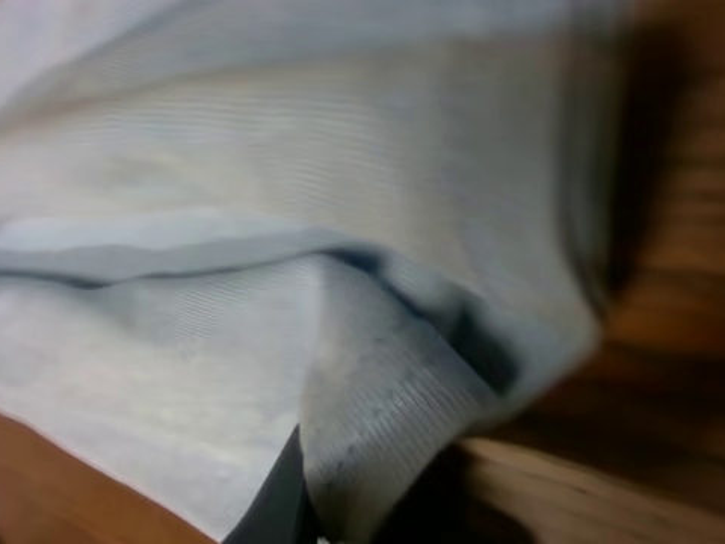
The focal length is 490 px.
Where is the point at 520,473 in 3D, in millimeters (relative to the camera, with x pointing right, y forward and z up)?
(29, 91, -37)

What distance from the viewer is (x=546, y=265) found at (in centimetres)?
7.3

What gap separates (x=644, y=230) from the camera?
6.6 cm

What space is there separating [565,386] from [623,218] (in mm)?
29

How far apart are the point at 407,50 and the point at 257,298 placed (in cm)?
6.0

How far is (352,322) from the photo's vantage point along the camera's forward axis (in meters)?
0.09

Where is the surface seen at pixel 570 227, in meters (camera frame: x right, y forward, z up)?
(0.029, 0.070, 0.006)

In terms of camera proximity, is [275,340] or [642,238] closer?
[642,238]

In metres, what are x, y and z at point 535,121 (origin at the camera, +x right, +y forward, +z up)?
(0.023, 0.067, 0.020)

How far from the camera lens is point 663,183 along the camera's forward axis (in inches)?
2.48

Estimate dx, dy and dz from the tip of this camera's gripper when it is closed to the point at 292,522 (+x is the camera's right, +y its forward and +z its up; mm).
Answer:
(-4, -37, 5)

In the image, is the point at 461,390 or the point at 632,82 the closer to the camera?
the point at 632,82

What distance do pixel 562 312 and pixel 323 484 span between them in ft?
0.14

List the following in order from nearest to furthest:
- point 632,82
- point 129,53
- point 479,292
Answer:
point 632,82
point 479,292
point 129,53

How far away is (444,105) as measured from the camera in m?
0.07

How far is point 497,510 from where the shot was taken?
9.7 cm

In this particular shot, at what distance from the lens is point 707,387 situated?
0.227 feet

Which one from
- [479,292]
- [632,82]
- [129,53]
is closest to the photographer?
[632,82]

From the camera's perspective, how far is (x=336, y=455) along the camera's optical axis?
7.9 cm

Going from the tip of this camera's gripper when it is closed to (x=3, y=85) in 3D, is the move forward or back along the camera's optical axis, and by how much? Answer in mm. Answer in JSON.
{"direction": "forward", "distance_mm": 45}

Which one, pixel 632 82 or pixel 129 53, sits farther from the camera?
pixel 129 53

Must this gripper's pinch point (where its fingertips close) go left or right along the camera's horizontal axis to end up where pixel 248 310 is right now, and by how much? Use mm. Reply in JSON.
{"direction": "left", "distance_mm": 21}

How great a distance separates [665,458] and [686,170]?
4.4 centimetres

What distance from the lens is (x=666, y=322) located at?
0.226 feet

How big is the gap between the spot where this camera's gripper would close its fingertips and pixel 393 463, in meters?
0.02

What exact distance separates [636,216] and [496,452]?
50 millimetres

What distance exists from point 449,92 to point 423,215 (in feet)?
0.06
